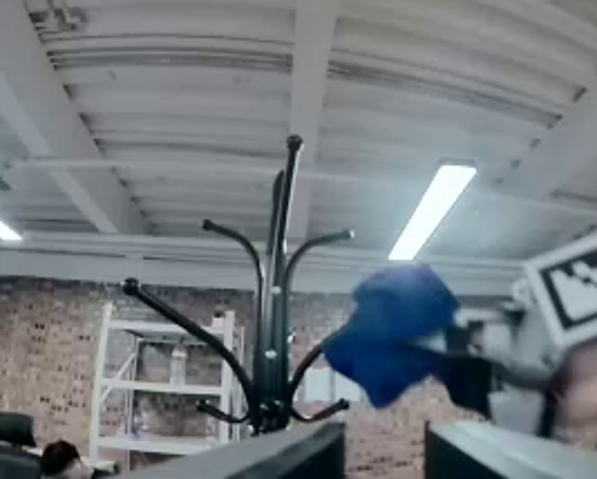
> Which of these is closer to the viewer: the rack @ x=282, y=280 or point x=510, y=142?
A: the rack @ x=282, y=280
B: point x=510, y=142
A: the rack @ x=282, y=280
> Camera-wise, the cloth @ x=387, y=323 or point x=231, y=245, which is closer?
A: point x=231, y=245
B: the cloth @ x=387, y=323
B: the cloth @ x=387, y=323
> Say which is more distant from the camera: point x=499, y=267 or point x=150, y=296.
A: point x=150, y=296
B: point x=499, y=267
B: point x=499, y=267
> Estimate the distance between the camera and point x=425, y=99.
A: 3.65 metres
B: 1.72 metres
B: 1.72 metres
> is point x=119, y=121 closer than 1 metre to the camera
A: Yes
B: No
B: No
> how far away is point x=115, y=453 from the camera in this shot
A: 1.05 metres
B: 2.29 metres
B: 2.29 metres
> Report the point-to-point distance between the cloth @ x=387, y=323 and point x=115, y=453.
A: 3.02 metres
B: 1.58 metres
A: 3.02 metres
> Any idea how far point x=499, y=267 is from point x=510, y=142?
A: 1.34 metres
B: 0.75 metres
A: 1.34 metres
